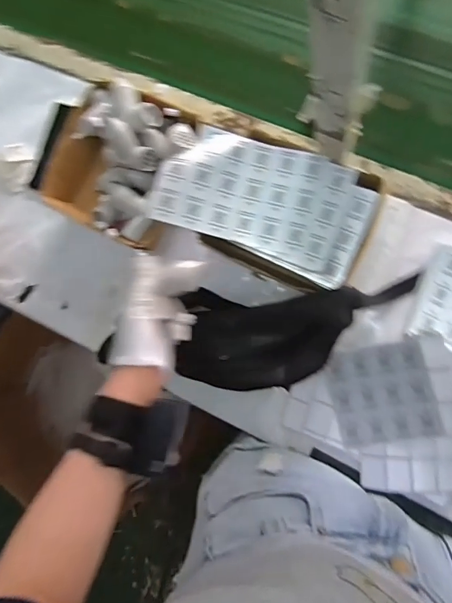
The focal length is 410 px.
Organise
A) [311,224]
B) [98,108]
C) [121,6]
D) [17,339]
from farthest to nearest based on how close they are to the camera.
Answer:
[17,339], [121,6], [98,108], [311,224]

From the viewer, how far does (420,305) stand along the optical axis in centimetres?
55.3

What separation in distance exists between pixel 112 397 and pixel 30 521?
116 mm

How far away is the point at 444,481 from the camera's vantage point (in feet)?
1.836

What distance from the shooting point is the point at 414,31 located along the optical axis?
63.0 centimetres

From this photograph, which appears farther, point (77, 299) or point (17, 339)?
point (17, 339)

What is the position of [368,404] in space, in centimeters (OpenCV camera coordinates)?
(19.9, 14.1, 56.8)

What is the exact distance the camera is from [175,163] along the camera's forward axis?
50.2 cm

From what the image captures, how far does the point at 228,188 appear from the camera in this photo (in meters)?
0.513

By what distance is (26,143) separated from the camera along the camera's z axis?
70.5 cm

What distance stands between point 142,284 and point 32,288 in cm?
35.5

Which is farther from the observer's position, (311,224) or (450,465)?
(450,465)

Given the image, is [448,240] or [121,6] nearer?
[448,240]

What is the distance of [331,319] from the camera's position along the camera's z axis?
20.86 inches

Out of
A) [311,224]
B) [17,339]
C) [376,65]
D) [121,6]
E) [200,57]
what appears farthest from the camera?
[17,339]

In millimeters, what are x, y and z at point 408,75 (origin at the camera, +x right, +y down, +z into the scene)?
(271, -337, 551)

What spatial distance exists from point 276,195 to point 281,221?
35 mm

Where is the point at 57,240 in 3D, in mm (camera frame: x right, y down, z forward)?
(-278, -105, 698)

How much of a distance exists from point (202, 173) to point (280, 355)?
27.3cm

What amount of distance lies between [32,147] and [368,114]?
22.20 inches

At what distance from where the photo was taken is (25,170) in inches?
28.01

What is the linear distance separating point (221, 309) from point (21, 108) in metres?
0.491

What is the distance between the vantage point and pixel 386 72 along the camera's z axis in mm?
557
